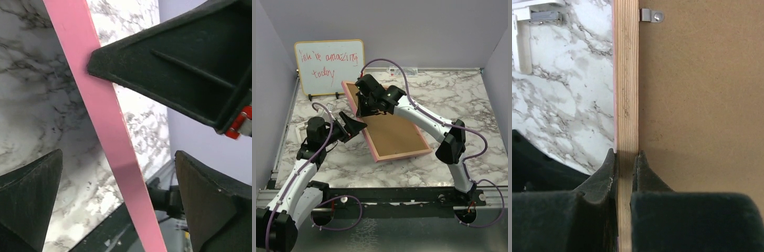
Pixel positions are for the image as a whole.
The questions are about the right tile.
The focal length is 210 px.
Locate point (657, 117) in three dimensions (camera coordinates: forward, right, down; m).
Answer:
(0.142, 0.013, -0.006)

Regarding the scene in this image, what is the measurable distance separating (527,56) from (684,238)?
455 mm

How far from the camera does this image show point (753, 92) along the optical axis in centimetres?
13.9

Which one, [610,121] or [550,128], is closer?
[610,121]

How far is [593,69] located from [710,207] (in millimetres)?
354

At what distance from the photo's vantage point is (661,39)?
0.125 meters

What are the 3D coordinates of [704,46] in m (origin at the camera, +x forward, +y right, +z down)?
(0.128, 0.041, -0.049)

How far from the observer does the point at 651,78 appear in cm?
13.2

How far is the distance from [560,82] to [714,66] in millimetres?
326

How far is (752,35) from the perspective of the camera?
0.421 feet

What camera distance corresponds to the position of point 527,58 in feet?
1.307

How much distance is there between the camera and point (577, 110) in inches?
15.21

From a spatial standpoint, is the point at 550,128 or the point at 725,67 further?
the point at 550,128

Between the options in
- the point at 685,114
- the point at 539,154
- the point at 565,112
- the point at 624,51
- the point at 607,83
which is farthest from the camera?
the point at 565,112

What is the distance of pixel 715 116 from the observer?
0.144 meters

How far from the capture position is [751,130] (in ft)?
0.488

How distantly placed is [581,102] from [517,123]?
180 mm

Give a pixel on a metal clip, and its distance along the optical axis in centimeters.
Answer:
(651,16), 12.1 centimeters
